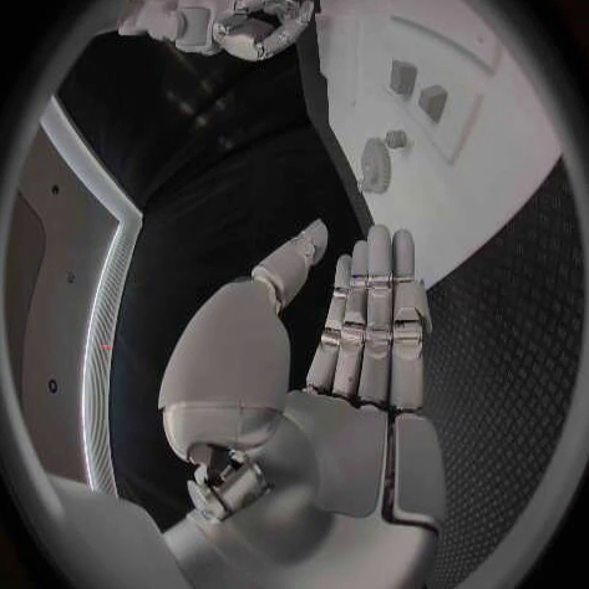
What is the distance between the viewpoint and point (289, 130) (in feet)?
3.426

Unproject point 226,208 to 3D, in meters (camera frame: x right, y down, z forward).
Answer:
(-0.479, -0.480, 1.060)

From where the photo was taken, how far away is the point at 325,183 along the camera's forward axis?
0.846m

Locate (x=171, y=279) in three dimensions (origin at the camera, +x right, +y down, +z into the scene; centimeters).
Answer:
(-88.3, -8.6, 101.3)

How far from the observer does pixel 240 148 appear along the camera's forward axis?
1221mm

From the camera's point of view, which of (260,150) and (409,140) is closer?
(409,140)

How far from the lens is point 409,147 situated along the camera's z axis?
117 millimetres

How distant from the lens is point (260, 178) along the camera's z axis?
41.84 inches

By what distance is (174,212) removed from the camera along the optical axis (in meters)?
1.244

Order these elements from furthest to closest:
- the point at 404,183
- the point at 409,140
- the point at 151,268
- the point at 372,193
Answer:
the point at 151,268 > the point at 372,193 > the point at 404,183 > the point at 409,140

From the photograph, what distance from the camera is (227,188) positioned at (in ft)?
3.685

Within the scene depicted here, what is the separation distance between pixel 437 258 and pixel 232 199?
121.7cm

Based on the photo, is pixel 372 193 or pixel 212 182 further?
pixel 212 182

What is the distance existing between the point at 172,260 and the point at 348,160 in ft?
4.209

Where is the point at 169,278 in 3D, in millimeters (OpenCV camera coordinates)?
(-902, -94, 1020)

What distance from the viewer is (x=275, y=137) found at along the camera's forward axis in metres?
1.078

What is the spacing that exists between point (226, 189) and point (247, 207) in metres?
0.307

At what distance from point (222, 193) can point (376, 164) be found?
124.9cm

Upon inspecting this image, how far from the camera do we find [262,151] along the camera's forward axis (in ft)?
3.820

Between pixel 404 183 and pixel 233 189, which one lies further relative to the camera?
pixel 233 189

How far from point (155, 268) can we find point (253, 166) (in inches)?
40.86

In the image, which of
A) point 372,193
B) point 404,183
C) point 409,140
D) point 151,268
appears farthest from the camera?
point 151,268

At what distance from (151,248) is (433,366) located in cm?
186.2
